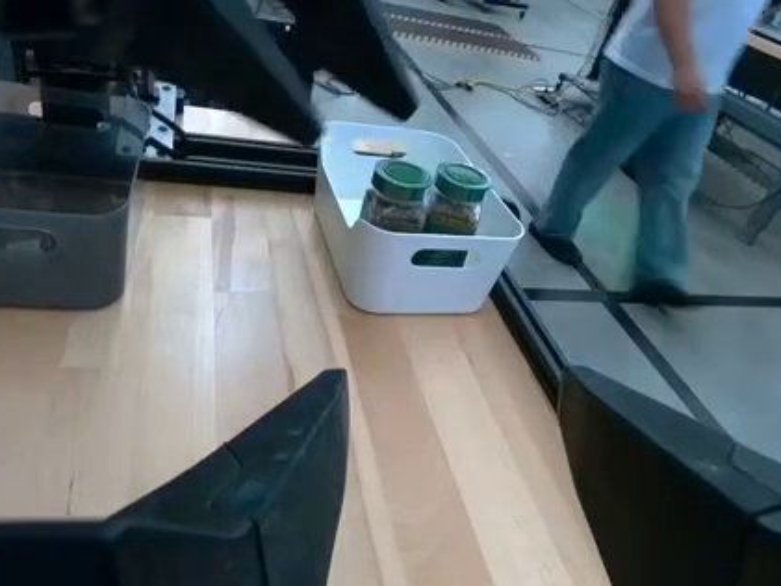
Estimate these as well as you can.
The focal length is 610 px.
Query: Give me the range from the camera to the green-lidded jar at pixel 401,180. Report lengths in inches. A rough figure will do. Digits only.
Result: 17
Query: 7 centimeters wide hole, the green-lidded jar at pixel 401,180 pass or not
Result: yes
